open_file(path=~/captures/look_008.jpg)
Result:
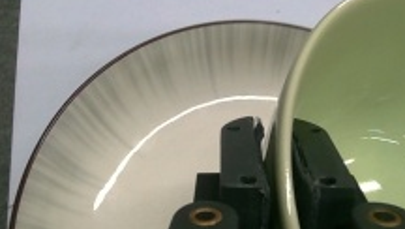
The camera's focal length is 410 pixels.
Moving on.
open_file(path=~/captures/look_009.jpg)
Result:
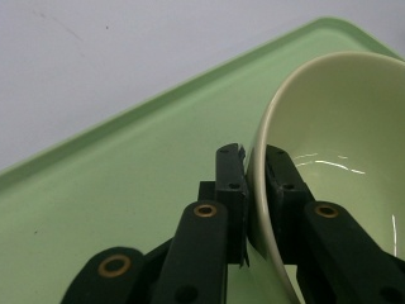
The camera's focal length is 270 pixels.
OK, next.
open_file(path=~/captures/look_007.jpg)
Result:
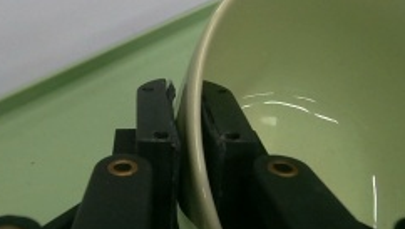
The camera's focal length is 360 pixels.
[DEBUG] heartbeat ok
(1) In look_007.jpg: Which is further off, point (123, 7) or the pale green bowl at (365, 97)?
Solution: point (123, 7)
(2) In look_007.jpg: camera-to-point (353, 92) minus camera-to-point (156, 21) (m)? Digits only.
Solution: -0.09
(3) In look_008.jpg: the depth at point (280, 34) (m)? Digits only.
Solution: 0.18
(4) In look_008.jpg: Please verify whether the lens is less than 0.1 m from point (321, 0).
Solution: Nope
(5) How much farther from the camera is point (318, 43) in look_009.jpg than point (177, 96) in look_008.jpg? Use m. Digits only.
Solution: 0.08
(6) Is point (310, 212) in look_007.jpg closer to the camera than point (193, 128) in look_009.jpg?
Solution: Yep
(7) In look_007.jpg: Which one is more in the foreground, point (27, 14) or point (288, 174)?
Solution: point (288, 174)
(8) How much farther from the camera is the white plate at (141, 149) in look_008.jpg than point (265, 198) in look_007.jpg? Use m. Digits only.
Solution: 0.10
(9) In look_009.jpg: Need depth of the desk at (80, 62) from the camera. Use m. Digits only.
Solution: 0.21
